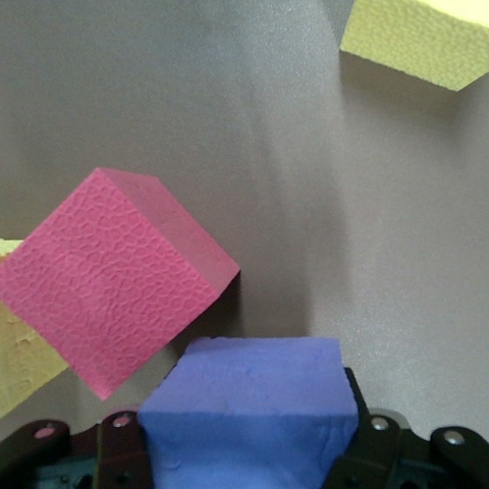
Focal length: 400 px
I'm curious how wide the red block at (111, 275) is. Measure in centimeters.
Just about 7.6 centimeters.

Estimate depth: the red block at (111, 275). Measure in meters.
0.135 meters.

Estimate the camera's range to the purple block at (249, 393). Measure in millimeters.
115 millimeters.

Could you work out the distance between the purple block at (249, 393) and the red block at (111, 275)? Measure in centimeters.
Somewhere around 6.2 centimeters.

